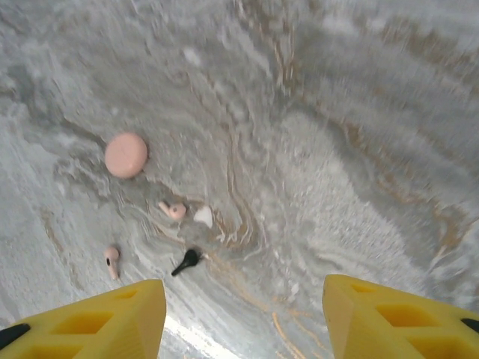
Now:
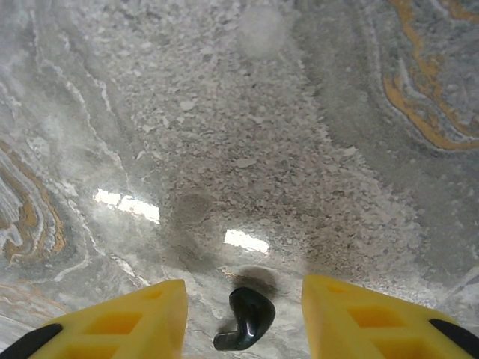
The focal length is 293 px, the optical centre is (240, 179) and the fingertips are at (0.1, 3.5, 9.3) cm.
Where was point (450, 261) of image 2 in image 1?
[421, 254]
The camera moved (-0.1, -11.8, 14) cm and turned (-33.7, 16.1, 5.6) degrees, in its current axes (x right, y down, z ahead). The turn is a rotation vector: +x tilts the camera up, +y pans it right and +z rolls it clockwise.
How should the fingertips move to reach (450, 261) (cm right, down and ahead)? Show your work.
In image 1: (421, 254)
Lens distortion: small
With the camera's turn undone = (421, 254) rotated by (33.7, -16.1, -5.6) degrees = (323, 64)
Shift in y = 64 - 261 = -197 px
Pixels from centre = 64 - 179 = -115 px
Depth = (focal length * move down - pixels from centre * move ahead) / shift = (293 * (-11.8) - (-115) * 14) / (-197) = (-3457.4 - (-1610)) / (-197) = -1847.4 / (-197) = 9.4 cm
Right of the camera = (x - centre x) * depth / focal length = (450 - 240) * 9.4 / 293 = 6.7 cm
Down from the camera = (y - centre y) * depth / focal length = (261 - 179) * 9.4 / 293 = 2.6 cm
Offset = (right, down, depth) - fingertips = (6.7, 2.6, 9.4) - (0.1, 3.5, 9.3) = (6.6, -0.9, 0.1) cm
If I closed now, would that point be between the fingertips? no
